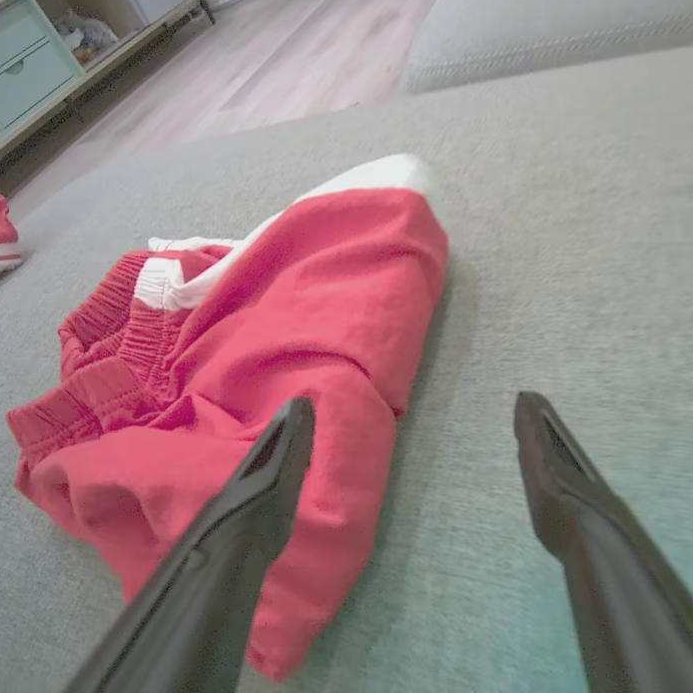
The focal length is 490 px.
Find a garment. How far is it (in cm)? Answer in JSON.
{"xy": [149, 441], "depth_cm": 14.7}
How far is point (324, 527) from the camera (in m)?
0.133
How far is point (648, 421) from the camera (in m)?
0.149
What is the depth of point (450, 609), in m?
0.140
